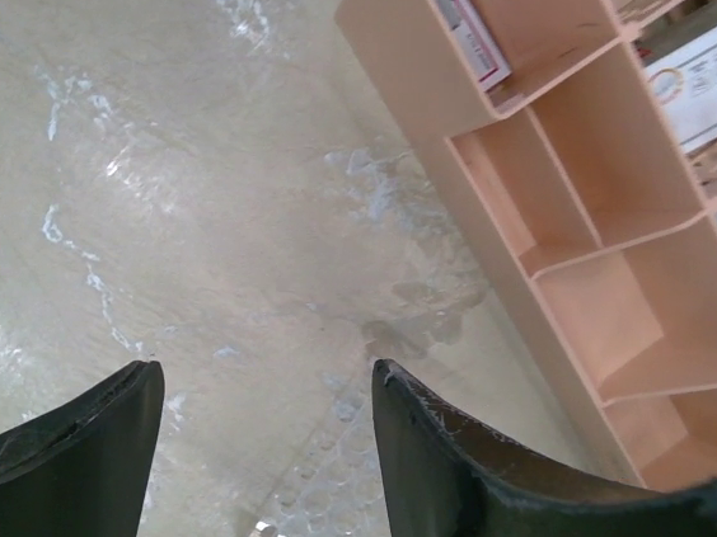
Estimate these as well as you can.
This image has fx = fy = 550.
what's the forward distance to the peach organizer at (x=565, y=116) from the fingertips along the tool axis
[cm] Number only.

15.4

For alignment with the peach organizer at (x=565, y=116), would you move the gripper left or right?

right

